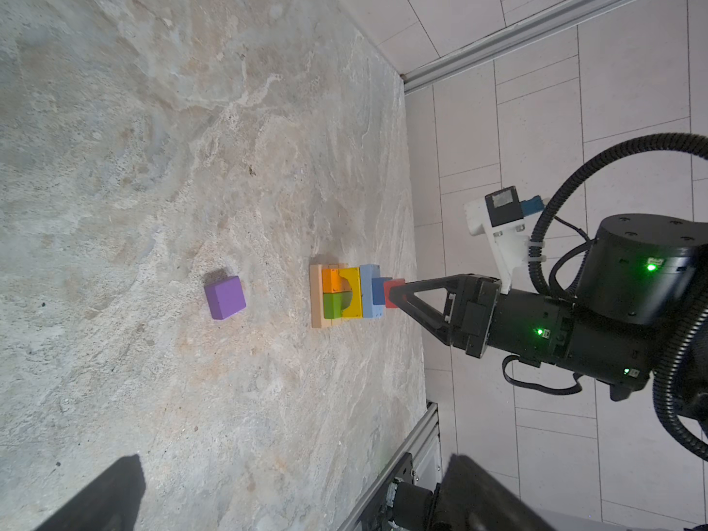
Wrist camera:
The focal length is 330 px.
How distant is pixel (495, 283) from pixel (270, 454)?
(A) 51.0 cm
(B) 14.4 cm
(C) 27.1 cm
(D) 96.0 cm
C

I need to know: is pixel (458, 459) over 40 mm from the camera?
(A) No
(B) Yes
B

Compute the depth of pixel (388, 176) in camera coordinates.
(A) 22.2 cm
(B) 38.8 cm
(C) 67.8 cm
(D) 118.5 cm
C

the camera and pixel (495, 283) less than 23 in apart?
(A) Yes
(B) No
A

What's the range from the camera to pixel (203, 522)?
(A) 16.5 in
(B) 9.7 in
B

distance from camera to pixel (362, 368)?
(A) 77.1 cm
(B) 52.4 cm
B

